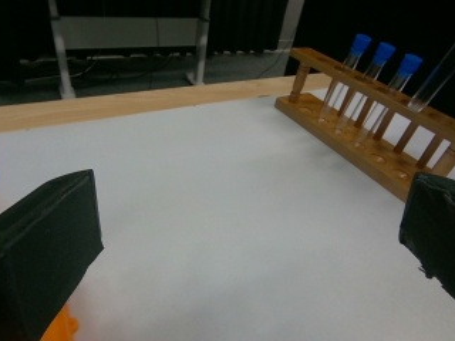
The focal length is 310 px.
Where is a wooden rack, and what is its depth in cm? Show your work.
Location: (380, 159)
Endpoints: (358, 166), (394, 94)
Apparent span = √((394 − 358)² + (166 − 94)²) = 80 px
Actual span ≈ 8.7 cm
Distance = focal length × actual span / apparent span = 310 × 8.7 / 80 = 33.7 cm
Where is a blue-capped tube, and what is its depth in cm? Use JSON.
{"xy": [361, 41], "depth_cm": 33.4}
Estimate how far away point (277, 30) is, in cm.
261.6
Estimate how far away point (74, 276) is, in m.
0.075
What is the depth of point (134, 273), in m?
0.217
